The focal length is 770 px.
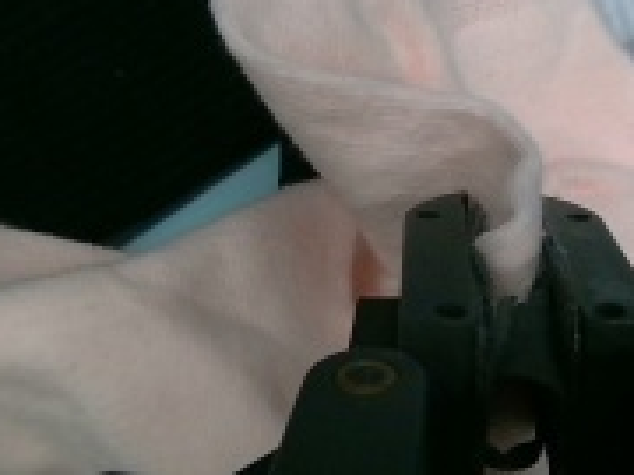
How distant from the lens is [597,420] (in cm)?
7.7

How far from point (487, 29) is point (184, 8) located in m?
0.063

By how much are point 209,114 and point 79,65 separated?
0.026m

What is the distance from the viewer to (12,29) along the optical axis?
15.5cm

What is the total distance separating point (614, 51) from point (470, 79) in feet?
0.085

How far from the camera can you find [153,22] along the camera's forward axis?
0.154 m

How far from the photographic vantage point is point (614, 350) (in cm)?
7.4

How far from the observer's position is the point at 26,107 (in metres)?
0.155

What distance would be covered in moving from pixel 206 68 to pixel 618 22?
0.080m

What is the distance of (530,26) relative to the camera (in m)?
0.122

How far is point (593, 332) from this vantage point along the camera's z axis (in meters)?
0.075

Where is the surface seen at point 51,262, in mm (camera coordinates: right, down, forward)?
(-35, 3, 110)

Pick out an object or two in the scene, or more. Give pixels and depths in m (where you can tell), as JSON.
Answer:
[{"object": "pink sock", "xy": [392, 100]}, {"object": "black cloth", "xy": [19, 47], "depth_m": 0.155}]

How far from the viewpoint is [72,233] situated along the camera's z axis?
0.156 meters

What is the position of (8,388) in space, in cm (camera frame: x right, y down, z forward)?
(-3.4, 1.7, 9.1)
